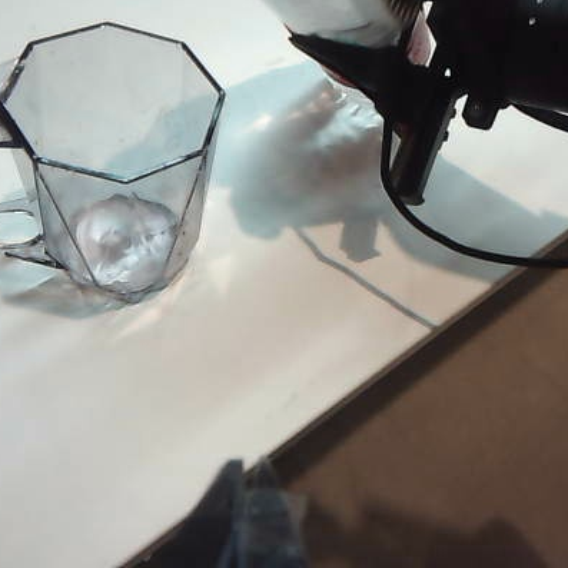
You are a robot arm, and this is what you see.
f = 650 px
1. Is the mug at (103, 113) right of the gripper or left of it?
Left.
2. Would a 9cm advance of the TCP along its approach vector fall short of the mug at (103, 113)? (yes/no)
Yes.
